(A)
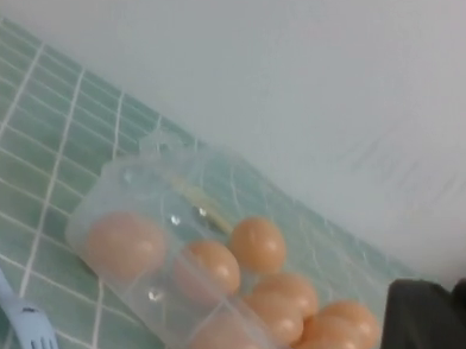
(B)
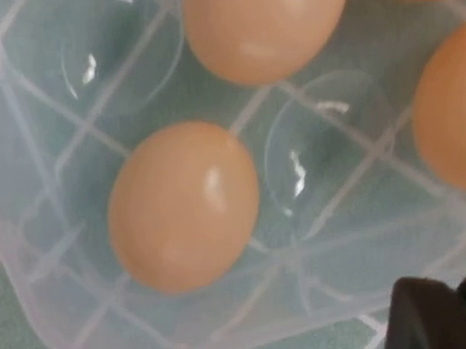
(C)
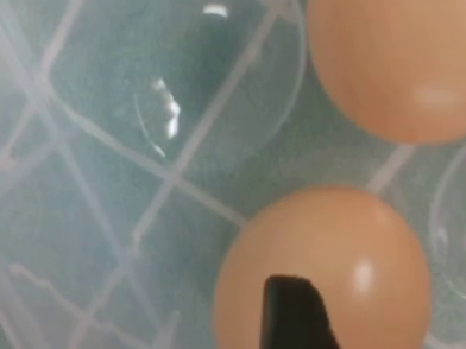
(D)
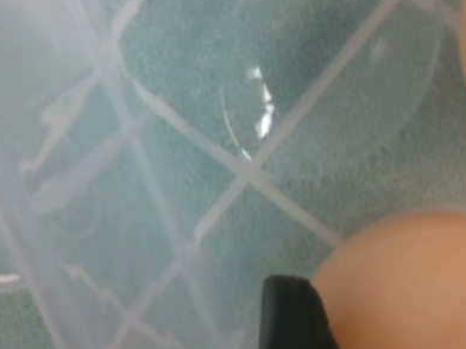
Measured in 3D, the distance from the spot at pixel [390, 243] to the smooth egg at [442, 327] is 0.016 m.
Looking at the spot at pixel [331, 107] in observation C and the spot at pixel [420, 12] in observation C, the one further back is the spot at pixel [331, 107] in observation C.
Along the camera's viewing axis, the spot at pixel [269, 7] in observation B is 0.181 m out.
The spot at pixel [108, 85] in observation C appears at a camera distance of 0.167 m.
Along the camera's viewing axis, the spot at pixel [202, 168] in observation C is 0.170 m out.
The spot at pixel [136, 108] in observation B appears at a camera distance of 0.228 m.
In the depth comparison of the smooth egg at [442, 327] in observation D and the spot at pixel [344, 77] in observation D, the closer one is the smooth egg at [442, 327] in observation D.
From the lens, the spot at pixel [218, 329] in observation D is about 0.167 m away.
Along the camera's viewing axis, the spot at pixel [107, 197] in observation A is 0.420 m out.
